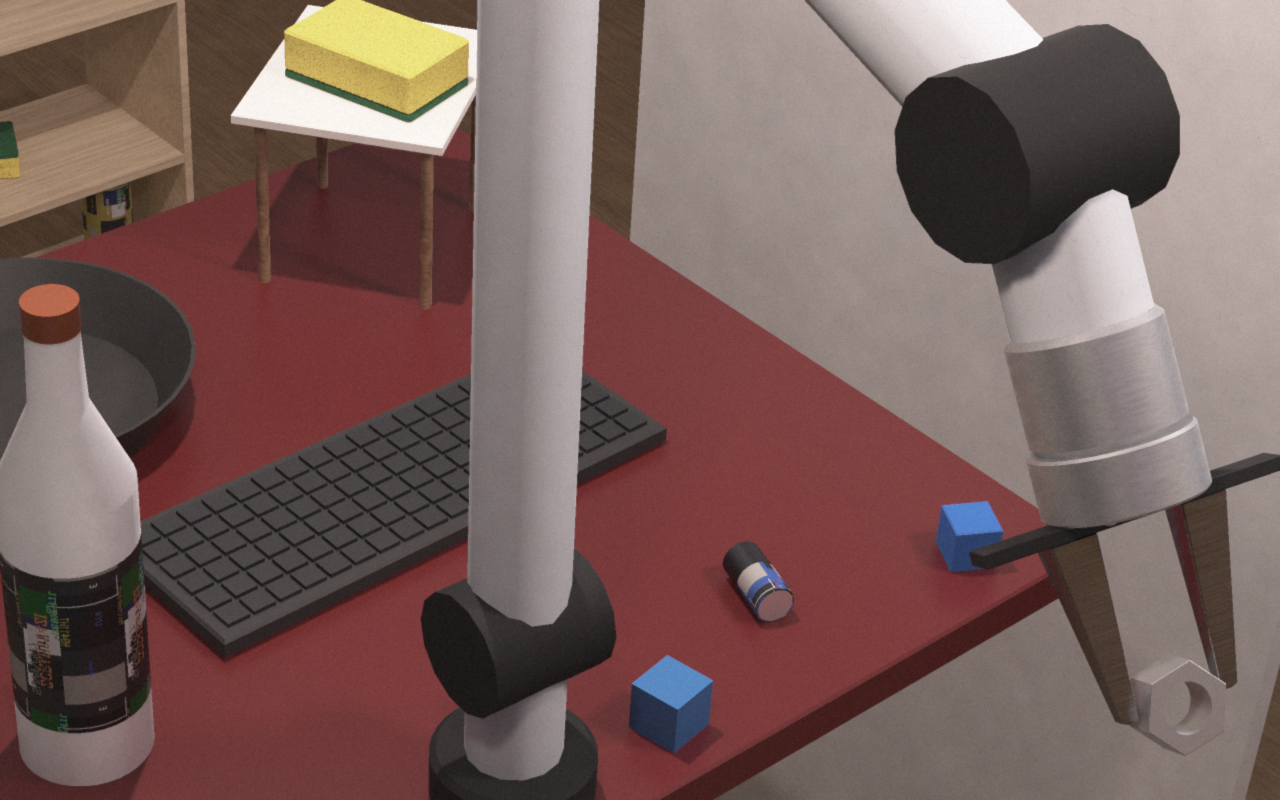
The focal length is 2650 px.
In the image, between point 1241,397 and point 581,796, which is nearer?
point 581,796

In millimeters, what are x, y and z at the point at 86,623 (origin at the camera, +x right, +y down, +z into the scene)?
(-297, 120, 1421)

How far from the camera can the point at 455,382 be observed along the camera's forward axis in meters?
1.805

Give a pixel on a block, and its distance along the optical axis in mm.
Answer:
(670,703), 1521 mm

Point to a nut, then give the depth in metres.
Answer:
[1200,711], 1.023 metres

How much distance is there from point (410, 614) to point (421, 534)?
63mm

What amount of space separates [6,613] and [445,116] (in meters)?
0.549

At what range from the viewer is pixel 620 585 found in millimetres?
1659

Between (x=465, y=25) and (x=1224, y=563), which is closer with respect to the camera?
(x=1224, y=563)

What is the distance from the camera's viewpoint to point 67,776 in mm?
1483

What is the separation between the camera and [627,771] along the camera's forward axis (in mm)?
1522

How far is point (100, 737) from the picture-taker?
147.0 cm

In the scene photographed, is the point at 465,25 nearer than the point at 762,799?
No

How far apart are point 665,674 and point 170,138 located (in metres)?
1.396

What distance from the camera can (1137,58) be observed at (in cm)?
98.3

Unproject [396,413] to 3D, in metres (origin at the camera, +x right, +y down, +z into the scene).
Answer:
(-0.162, 0.009, 1.767)

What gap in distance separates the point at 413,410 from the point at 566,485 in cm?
42.8

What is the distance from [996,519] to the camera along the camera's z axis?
1.685 metres

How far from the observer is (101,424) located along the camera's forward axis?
1.390 metres
